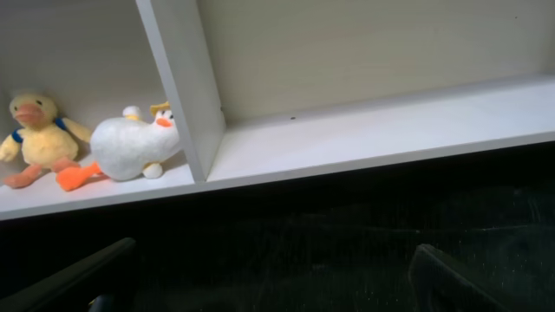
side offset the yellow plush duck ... left by 32.3 centimeters
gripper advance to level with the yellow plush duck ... 27.3 centimeters
